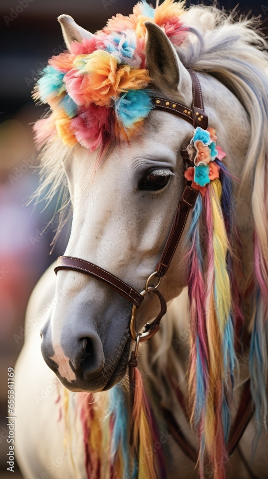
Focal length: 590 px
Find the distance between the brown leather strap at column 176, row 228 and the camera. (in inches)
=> 34 inches.
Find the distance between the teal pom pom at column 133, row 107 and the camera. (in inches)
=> 32 inches.
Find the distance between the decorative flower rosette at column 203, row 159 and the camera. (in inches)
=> 34 inches.
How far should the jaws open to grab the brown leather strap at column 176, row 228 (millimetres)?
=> 17 millimetres.
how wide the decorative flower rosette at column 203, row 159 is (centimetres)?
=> 5 centimetres.
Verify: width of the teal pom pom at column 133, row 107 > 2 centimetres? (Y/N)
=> Y.
